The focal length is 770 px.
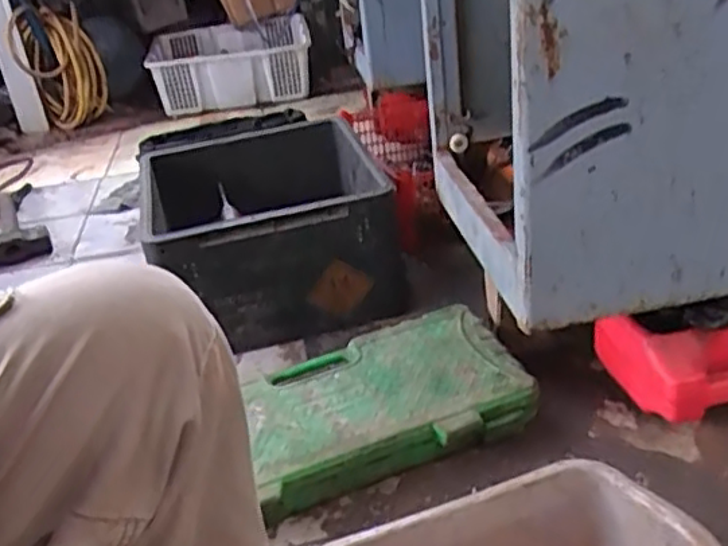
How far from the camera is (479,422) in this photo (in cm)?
90.4

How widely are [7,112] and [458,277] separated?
1474 millimetres

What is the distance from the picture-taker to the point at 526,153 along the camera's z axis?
71.7 cm

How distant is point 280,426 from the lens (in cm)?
89.8

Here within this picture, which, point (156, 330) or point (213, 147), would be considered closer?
point (156, 330)

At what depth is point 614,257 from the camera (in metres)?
0.814

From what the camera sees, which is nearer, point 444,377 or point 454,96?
point 444,377

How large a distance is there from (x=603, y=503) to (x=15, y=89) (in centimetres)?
173.6

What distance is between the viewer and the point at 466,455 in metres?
0.929

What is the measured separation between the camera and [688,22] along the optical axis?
0.656m

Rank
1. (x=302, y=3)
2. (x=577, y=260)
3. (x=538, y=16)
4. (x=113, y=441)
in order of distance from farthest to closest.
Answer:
(x=302, y=3), (x=577, y=260), (x=538, y=16), (x=113, y=441)

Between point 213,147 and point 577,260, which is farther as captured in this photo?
point 213,147

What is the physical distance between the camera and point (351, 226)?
109.7cm

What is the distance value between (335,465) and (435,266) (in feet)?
1.789

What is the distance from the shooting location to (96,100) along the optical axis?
2.009 metres

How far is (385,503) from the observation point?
87.5 centimetres

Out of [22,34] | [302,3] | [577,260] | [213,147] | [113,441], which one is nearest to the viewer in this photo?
[113,441]

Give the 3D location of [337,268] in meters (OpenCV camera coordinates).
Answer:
(-0.040, -0.007, 1.157)

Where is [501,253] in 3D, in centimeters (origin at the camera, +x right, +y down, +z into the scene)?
(15.5, -2.2, 86.7)

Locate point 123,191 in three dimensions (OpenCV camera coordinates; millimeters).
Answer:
(-527, -178, 1683)

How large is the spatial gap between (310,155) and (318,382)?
515 mm

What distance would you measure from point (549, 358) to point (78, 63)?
1437mm

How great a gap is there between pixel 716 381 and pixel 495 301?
28.2 cm
